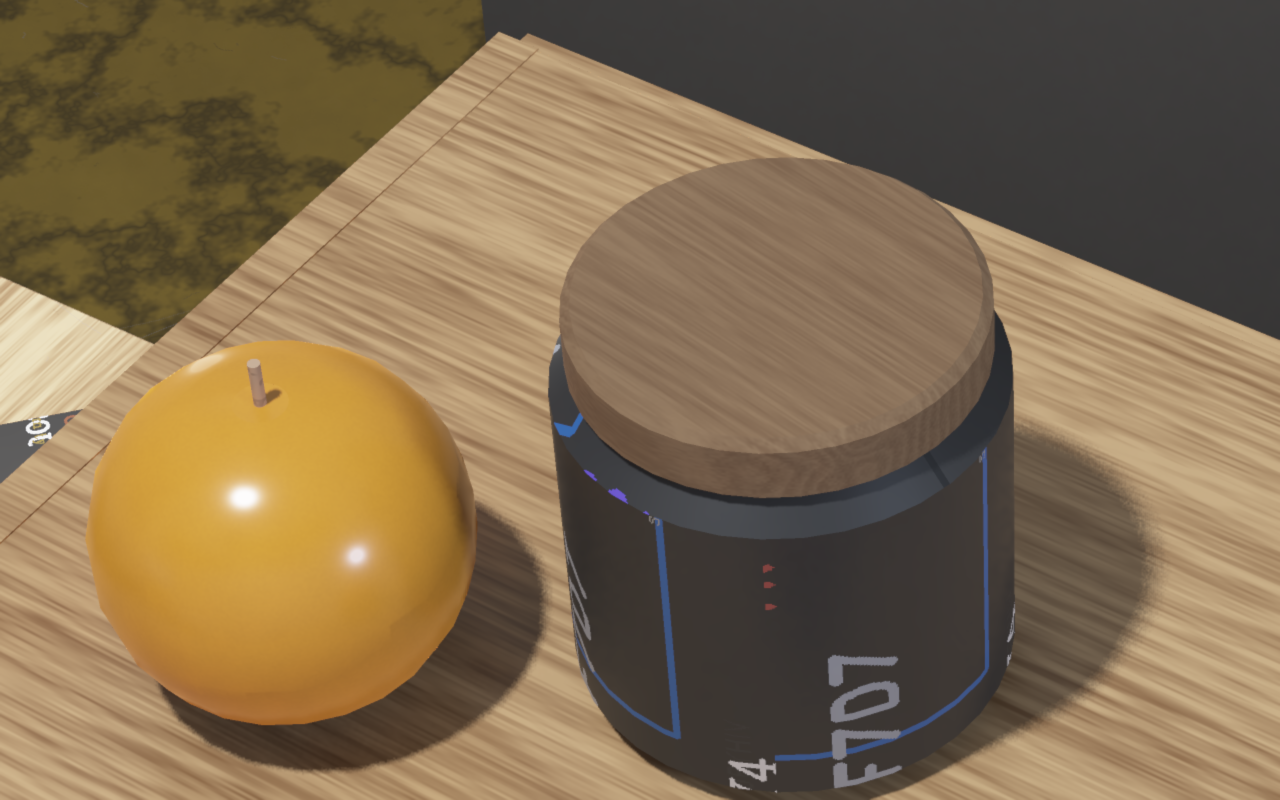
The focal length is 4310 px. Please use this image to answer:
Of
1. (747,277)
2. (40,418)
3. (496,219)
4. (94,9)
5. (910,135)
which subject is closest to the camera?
(747,277)

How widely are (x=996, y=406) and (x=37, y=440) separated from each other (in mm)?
827

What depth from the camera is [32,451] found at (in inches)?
61.32

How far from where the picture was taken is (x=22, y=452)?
155.7 cm

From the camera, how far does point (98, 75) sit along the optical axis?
2846 mm

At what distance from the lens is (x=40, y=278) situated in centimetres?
270.4

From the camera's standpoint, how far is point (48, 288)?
2.697 m

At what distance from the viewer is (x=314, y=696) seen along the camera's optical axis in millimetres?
812

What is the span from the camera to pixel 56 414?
157.1cm

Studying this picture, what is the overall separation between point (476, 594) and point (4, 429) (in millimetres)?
730

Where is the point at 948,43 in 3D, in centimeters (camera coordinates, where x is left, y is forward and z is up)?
(-13.1, 182.8, 15.1)

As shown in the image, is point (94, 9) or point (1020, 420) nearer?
point (1020, 420)

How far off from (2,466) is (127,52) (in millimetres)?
1338

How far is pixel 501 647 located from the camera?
0.854 m

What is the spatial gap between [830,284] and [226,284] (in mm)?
196

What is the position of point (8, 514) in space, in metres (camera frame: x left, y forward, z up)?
(0.130, 0.889, -0.024)

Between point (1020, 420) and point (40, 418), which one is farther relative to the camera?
point (40, 418)

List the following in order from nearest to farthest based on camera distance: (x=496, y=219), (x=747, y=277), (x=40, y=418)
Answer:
(x=747, y=277) → (x=496, y=219) → (x=40, y=418)

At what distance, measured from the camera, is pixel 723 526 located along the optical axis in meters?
0.768

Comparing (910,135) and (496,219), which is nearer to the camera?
(496,219)

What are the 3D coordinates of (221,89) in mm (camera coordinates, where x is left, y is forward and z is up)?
(274, 2827, 204)

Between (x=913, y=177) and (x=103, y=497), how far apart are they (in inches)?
43.62

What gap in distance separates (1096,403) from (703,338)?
0.144m
